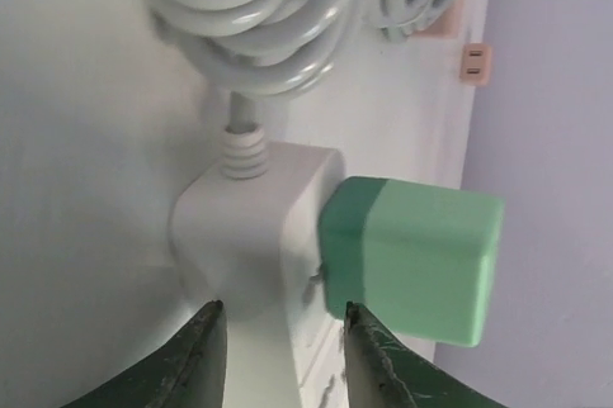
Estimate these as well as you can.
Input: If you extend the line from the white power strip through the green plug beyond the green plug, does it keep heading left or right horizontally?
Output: right
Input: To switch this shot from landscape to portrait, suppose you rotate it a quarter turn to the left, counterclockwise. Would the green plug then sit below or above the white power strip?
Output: above
